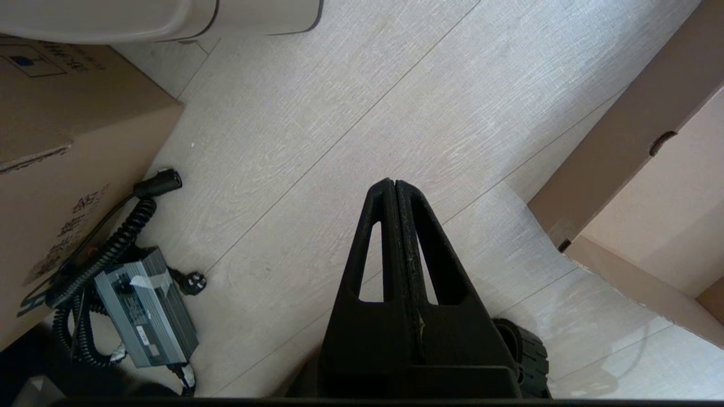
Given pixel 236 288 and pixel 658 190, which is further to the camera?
pixel 236 288

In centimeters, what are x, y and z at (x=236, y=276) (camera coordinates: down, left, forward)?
(12.6, 22.3, 66.7)

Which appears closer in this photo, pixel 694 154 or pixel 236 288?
pixel 694 154

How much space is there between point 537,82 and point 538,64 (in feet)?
0.07

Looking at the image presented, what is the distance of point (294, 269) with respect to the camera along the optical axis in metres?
0.65

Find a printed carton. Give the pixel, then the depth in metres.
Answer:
(56, 141), 0.335 metres

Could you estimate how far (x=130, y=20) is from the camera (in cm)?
19.4

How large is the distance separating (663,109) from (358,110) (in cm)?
35.4

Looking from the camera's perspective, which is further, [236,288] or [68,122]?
[236,288]

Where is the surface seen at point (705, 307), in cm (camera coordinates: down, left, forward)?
(15.4, -53.0, 55.1)

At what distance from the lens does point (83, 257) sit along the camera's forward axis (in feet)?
1.97

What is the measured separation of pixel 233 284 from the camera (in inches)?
26.55

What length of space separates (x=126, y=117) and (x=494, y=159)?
473mm

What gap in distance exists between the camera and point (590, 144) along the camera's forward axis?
0.47 meters

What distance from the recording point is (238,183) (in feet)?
1.94

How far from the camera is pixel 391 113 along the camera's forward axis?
51.3 cm

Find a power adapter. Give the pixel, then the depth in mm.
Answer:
(145,305), 632 mm

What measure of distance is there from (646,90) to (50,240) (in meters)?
0.75

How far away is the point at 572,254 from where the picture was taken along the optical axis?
1.452 feet
